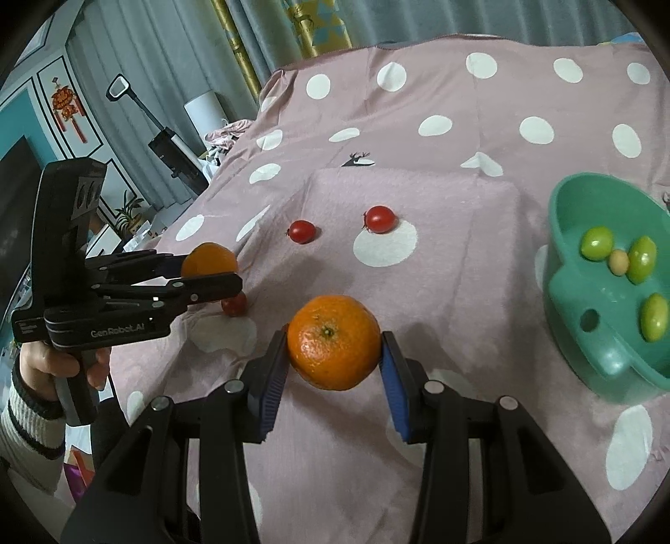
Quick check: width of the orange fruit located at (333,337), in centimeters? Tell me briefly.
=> The orange fruit located at (333,337): about 4.0 centimeters.
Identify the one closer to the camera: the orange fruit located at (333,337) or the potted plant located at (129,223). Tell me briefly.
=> The closer one is the orange fruit.
